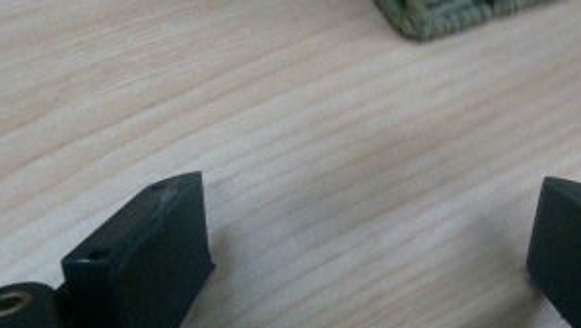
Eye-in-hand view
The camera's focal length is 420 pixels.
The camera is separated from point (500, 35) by thirteen centimetres.
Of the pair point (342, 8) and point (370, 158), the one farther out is point (342, 8).
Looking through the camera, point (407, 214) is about eleven centimetres away.
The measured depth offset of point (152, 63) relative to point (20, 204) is two centimetres.
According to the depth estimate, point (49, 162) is twelve centimetres from the camera.
